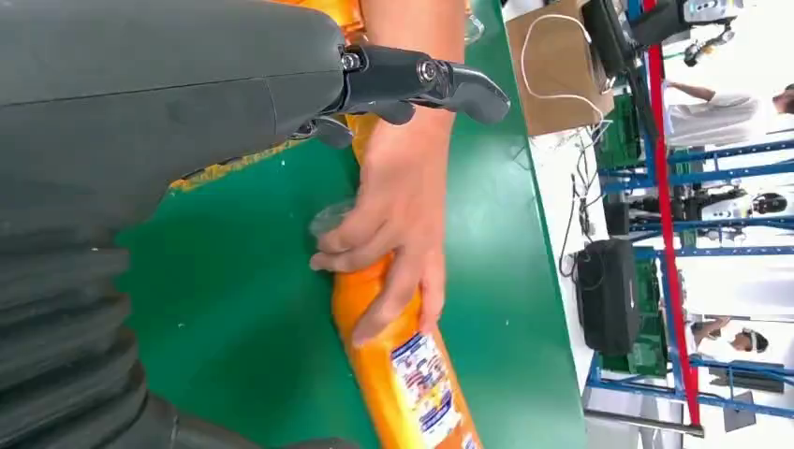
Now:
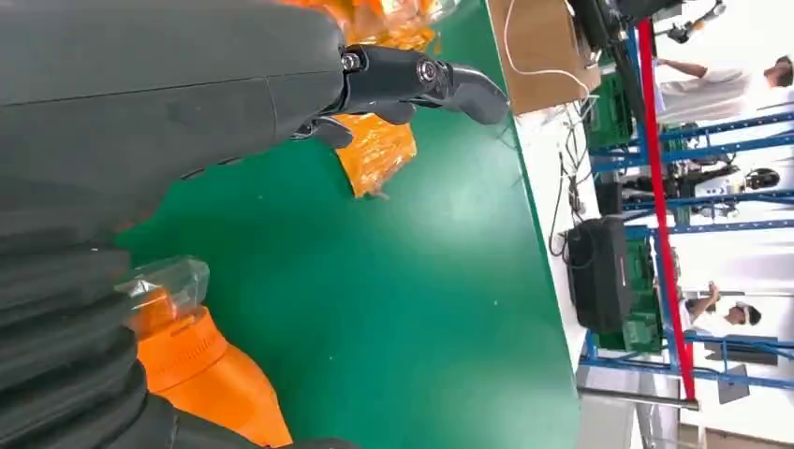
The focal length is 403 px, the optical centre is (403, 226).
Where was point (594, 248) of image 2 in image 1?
[603, 269]
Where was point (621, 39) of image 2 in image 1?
[636, 66]
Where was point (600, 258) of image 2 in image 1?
[609, 280]
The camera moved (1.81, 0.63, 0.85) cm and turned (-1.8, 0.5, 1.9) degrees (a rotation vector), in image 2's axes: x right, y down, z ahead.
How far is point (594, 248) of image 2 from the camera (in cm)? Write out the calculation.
Same point in image 1: (603, 269)
Lens distortion: small
With the camera's turn undone = (603, 269) rotated by (1.8, -0.5, -1.9) degrees = (599, 250)
Parallax in x = 599 - 594 = 5 px, too small to triangulate
Estimated depth ≈ 91.4 cm
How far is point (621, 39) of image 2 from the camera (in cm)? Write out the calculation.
Same point in image 1: (636, 66)
Lens distortion: small
With the camera's turn undone = (636, 66) rotated by (1.8, -0.5, -1.9) degrees = (629, 44)
Parallax in x = 629 - 621 = 8 px, too small to triangulate
Estimated depth ≈ 65.6 cm
